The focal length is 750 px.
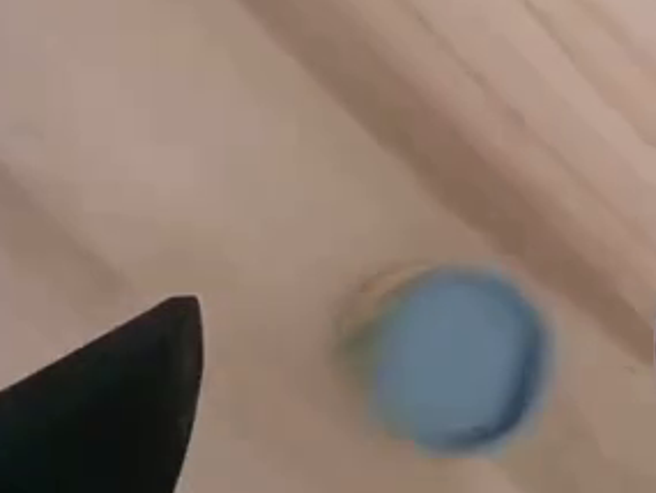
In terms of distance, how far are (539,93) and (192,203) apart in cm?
16.0

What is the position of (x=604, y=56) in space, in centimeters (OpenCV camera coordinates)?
(12.8, -8.8, 33.5)

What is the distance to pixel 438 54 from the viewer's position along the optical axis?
32.1cm

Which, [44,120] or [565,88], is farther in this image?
[565,88]

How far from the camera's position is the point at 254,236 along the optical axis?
0.988ft

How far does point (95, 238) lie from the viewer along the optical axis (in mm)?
292

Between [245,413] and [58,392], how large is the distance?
23.7 centimetres

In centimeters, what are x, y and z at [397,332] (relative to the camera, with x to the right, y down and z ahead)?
(2.4, 3.0, 26.3)

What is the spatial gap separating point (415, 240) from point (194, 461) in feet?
0.410

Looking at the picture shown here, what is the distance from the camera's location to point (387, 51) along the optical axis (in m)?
0.317

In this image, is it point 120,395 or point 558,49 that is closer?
point 120,395

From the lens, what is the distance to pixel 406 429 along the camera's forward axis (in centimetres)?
26.3

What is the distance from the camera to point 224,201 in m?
0.299

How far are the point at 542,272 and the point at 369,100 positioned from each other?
0.352 feet

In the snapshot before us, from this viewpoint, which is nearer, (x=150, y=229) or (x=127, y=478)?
(x=127, y=478)

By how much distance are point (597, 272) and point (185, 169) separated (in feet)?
0.607

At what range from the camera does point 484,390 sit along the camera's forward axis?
0.874 ft

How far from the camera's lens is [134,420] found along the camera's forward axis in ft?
0.272

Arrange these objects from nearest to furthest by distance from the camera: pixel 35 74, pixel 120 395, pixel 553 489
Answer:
pixel 120 395 → pixel 35 74 → pixel 553 489

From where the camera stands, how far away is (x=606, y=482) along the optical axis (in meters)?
0.331

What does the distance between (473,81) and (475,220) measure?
0.061 meters

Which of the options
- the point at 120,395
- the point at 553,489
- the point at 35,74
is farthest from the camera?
the point at 553,489

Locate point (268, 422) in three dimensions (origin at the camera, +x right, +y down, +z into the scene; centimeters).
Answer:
(-2.3, 7.0, 30.8)
